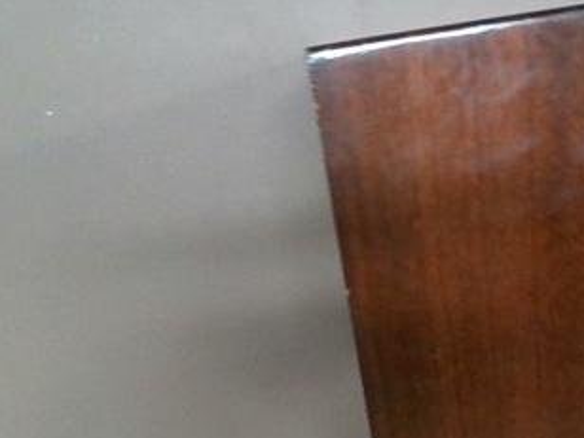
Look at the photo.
In this picture, how far from the camera is point (501, 63)?
0.314 m

Tell me how far into the scene point (347, 414) sits, measured from the camera.
0.579 m

In this picture, how far from the camera is point (207, 150)?
0.540 m

how far between point (131, 203) and point (19, 25)
0.145 m

distance point (289, 330) and point (0, 184)
0.238 m

